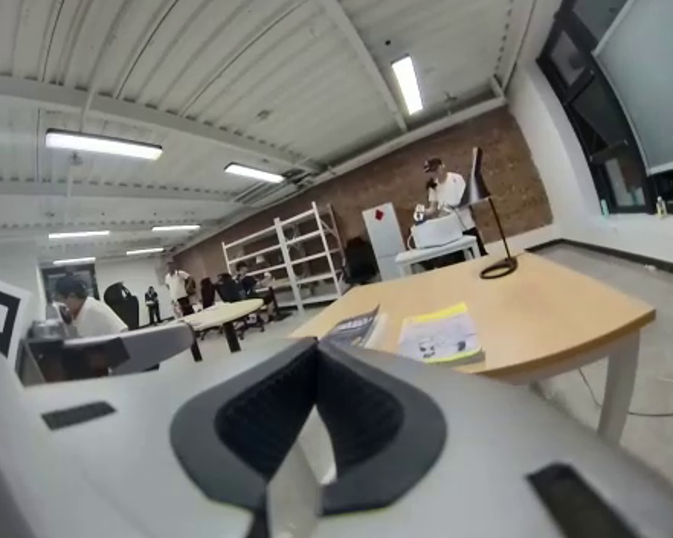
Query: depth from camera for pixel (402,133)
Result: I'd estimate 378.1 cm.
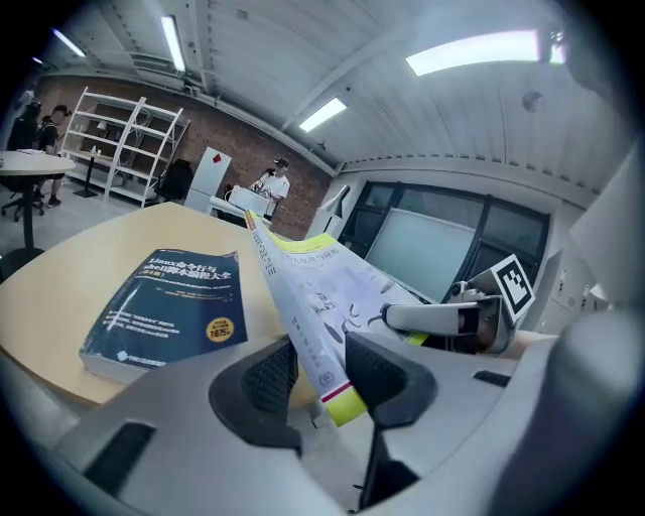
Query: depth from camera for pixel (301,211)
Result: I'd estimate 412.7 cm.
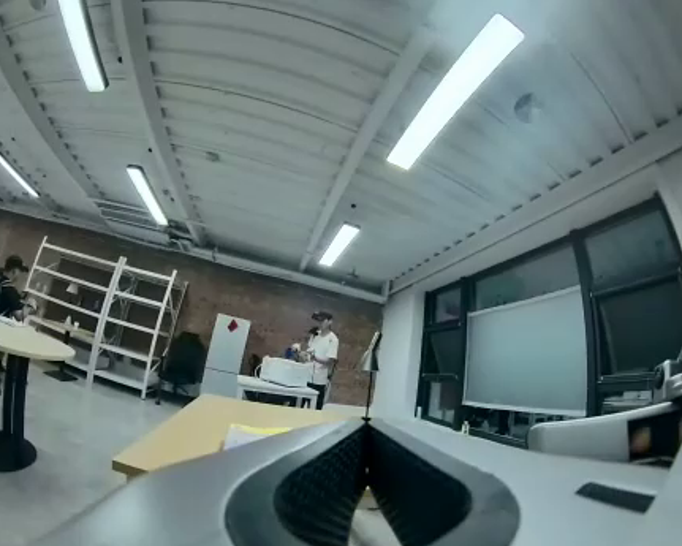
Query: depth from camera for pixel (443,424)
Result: I'd estimate 285.9 cm.
